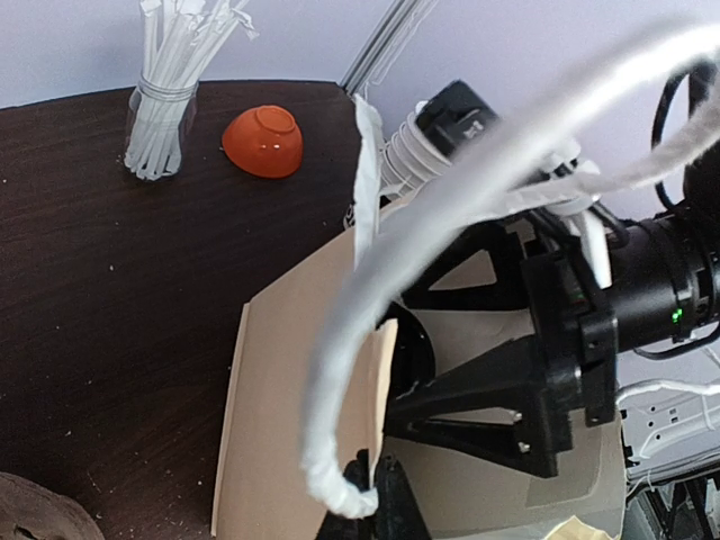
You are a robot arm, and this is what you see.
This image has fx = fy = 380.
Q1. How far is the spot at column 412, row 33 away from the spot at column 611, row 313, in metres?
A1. 0.712 metres

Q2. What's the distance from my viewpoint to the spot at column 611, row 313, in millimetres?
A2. 106 millimetres

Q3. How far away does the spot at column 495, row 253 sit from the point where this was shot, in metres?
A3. 0.205 metres

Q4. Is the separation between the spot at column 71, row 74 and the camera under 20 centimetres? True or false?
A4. false

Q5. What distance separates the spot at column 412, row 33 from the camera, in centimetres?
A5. 62.2 centimetres

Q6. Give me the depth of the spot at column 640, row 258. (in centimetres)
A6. 13.0 centimetres

